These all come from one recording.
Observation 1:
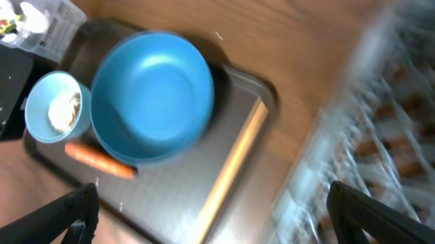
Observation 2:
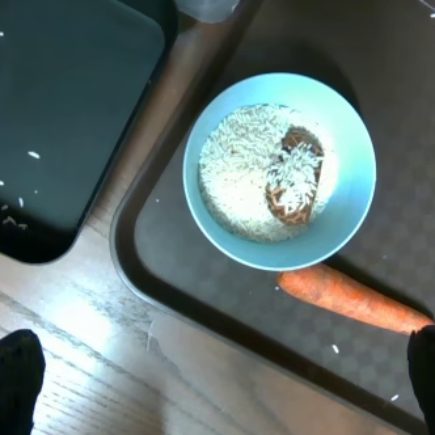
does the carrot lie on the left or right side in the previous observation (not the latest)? left
